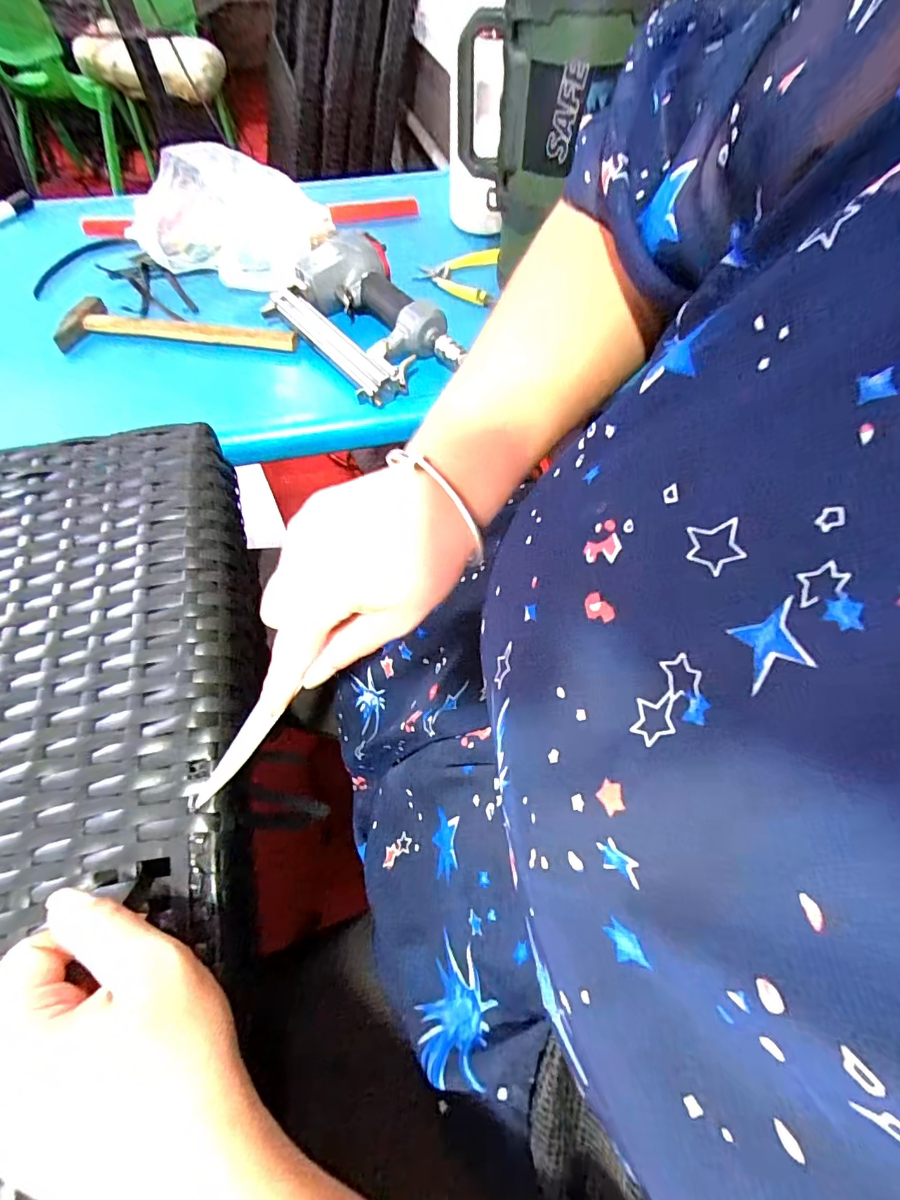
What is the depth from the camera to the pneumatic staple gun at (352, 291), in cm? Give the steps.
Edge pixels: (313, 248), (453, 371)
True size parallel to the image plane ≈ 21.7 cm
Size in pixels = √((453 − 313)² + (371 − 248)²) = 186 px
Focal length ≈ 480 px
Depth = focal length × true size / size in pixels = 480 × 21.7 / 186 = 56.0 cm
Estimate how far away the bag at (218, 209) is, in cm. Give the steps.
Edge pixels: (161, 151), (331, 230)
True size parallel to the image plane ≈ 24.2 cm
Size in pixels = √((331 − 161)² + (230 − 151)²) = 187 px
Depth = focal length × true size / size in pixels = 480 × 24.2 / 187 = 62.1 cm
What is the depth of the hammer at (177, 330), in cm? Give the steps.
Edge pixels: (53, 334), (295, 334)
True size parallel to the image plane ≈ 29.0 cm
Size in pixels = 295 − 53 = 242 px
Depth = focal length × true size / size in pixels = 480 × 29.0 / 242 = 57.5 cm
